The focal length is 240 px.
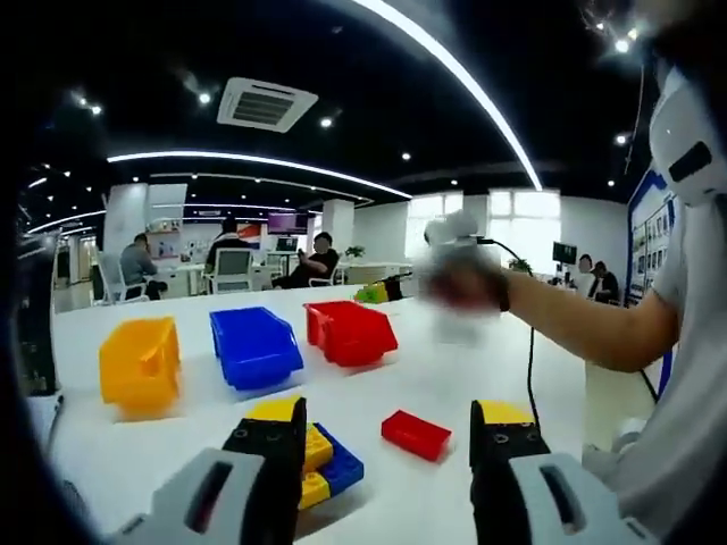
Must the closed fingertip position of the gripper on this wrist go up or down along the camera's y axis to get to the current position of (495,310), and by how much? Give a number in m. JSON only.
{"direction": "up", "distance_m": 0.027}

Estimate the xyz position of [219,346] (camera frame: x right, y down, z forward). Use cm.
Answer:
(-21.0, 7.0, 25.6)

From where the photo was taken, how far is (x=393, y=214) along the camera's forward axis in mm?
5909

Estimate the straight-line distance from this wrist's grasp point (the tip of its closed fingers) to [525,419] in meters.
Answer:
0.079

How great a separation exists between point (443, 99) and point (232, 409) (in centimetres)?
306.9

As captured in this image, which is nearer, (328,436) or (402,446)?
(328,436)

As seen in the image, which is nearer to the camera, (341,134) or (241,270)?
(241,270)

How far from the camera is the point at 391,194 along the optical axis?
559.1 cm

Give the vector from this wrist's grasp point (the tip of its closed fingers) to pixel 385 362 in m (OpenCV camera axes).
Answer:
(0.011, 0.072, 0.284)

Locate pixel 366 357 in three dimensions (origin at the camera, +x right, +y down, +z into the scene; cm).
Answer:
(-2.4, 10.7, 39.0)

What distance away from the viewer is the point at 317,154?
352.6 centimetres

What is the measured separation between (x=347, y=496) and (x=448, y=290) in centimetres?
26.1

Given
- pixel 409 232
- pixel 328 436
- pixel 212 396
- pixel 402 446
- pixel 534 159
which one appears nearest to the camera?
pixel 328 436

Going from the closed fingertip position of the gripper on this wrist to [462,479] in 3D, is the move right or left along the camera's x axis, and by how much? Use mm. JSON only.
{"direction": "right", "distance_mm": 76}

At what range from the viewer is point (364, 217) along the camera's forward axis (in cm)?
649.5

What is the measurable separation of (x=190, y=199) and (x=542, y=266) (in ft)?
25.832

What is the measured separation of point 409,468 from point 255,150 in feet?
13.876

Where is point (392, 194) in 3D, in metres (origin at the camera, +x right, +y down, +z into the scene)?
(0.290, -2.421, 5.563)

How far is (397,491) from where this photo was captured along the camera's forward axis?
0.149 m

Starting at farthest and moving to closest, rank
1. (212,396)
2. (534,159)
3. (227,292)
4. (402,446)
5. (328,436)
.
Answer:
(534,159) → (227,292) → (212,396) → (402,446) → (328,436)

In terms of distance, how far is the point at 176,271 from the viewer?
2.115m

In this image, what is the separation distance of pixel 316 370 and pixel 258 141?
376.9 centimetres

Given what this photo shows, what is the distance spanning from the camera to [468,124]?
2.439 m

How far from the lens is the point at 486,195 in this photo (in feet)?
14.724

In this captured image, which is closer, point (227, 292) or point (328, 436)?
point (328, 436)

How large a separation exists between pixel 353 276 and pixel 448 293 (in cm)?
432.0

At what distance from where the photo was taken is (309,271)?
2.568 meters
